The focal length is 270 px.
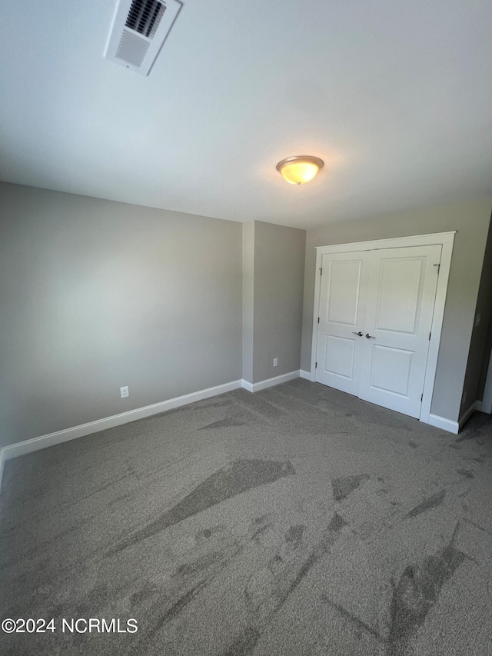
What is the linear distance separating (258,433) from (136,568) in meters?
1.53

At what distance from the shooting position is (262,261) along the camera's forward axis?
3.61 meters

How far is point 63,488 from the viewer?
2049 millimetres

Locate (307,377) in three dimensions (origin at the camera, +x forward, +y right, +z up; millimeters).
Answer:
(4324, 996, -814)

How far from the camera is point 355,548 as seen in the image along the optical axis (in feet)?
5.24

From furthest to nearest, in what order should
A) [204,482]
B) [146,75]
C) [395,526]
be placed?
[204,482] → [395,526] → [146,75]

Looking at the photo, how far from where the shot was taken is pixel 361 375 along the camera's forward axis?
360 cm

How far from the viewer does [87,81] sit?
1.11 metres

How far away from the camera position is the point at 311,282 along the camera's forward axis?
4.08 meters

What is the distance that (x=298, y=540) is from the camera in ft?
5.40

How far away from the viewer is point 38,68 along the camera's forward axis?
1052mm

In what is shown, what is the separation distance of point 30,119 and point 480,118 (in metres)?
2.26

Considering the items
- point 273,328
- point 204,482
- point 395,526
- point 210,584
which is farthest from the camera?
point 273,328

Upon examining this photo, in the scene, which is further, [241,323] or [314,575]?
[241,323]

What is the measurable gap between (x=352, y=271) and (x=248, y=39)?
300 centimetres

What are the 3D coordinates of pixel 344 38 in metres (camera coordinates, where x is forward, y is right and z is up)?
(0.91, 0.34, 0.99)

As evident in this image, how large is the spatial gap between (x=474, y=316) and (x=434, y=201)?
1.20 metres

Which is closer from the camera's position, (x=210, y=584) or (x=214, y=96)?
(x=214, y=96)

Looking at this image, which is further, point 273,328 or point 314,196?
point 273,328

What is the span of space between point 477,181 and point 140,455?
3.66 m

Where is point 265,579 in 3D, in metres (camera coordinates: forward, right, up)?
(1.43, 0.11, -1.35)

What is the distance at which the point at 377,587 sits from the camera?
1395mm

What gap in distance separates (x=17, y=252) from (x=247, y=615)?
117 inches
